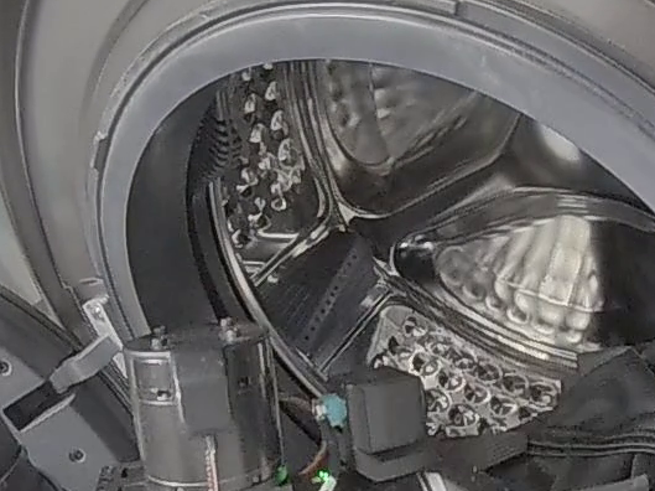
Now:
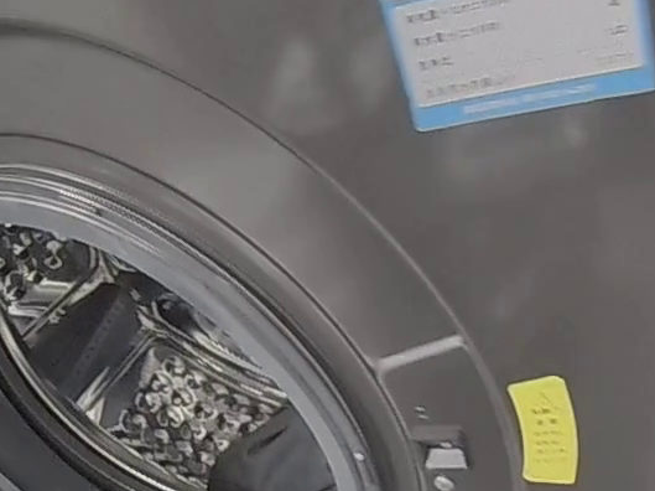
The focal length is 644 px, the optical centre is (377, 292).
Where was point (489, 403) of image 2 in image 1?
out of view
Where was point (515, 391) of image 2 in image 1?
out of view
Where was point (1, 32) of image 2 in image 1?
out of view
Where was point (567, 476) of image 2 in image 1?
out of view
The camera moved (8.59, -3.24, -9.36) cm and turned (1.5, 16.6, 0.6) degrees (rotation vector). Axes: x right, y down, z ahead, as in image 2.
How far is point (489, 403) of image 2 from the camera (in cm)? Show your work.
Same point in image 1: out of view, so can't triangulate
Depth ≈ 24.2 cm
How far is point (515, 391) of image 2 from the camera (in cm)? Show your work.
Same point in image 1: out of view, so can't triangulate
Depth ≈ 23.0 cm
